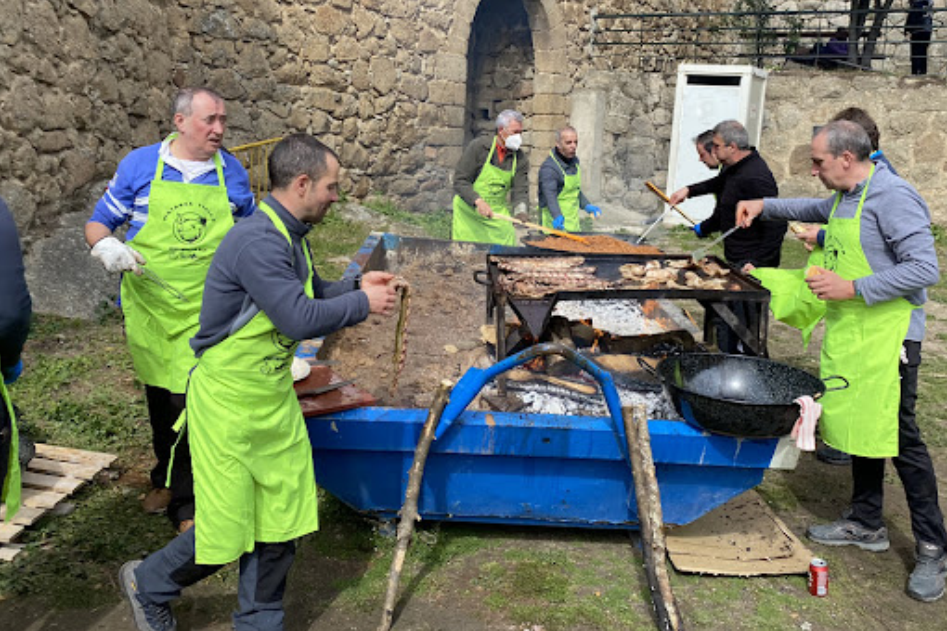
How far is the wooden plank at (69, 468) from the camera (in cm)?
398.2
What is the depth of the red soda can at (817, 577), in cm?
346.9
